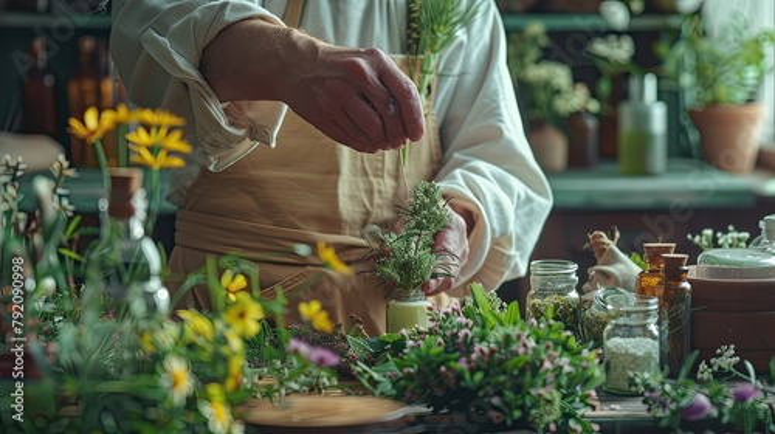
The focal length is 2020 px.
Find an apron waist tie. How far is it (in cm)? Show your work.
Location: (259, 239)
Opposite edges: (175, 228), (366, 251)
Span in the image = √((366 - 175)² + (251 - 228)²) = 192 px
Physical span ≈ 20.9 cm
Depth = focal length · physical span / span in the image = 2020 · 20.9 / 192 = 219.9 cm
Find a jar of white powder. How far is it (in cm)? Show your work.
Location: (631, 344)
Opposite edges: (616, 392), (645, 295)
Span in the image = √((645 - 616)² + (392 - 295)²) = 101 px
Physical span ≈ 9.2 cm
Depth = focal length · physical span / span in the image = 2020 · 9.2 / 101 = 184.0 cm
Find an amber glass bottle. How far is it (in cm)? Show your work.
Location: (82, 98)
Opposite edges: (79, 165), (86, 36)
Span in the image = √((86 - 79)² + (165 - 36)²) = 129 px
Physical span ≈ 22.0 cm
Depth = focal length · physical span / span in the image = 2020 · 22.0 / 129 = 344.5 cm
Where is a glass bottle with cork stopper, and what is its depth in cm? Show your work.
Location: (126, 250)
Opposite edges: (118, 168), (135, 313)
Span in the image = √((135 - 118)² + (313 - 168)²) = 146 px
Physical span ≈ 12.4 cm
Depth = focal length · physical span / span in the image = 2020 · 12.4 / 146 = 171.6 cm
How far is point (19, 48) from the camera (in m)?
3.57
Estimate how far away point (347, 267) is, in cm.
217.9
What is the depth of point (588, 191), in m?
3.35
